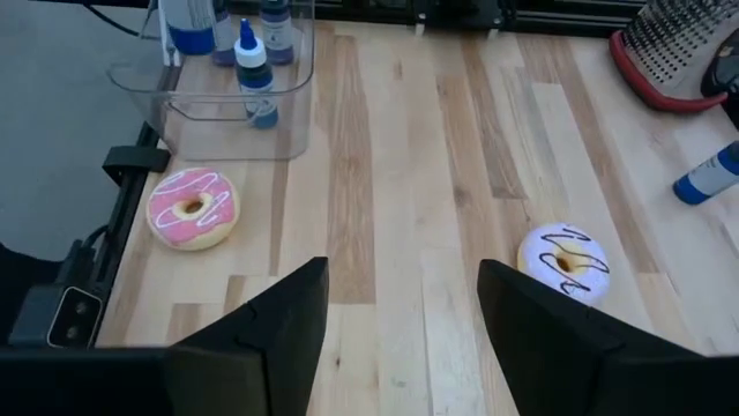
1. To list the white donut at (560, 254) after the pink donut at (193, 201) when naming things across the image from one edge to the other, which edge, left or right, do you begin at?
left
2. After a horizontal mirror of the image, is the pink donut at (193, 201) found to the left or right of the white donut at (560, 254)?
right
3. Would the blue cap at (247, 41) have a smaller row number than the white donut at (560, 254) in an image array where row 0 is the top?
yes
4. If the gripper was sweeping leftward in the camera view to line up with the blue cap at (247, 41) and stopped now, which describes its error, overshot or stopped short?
stopped short
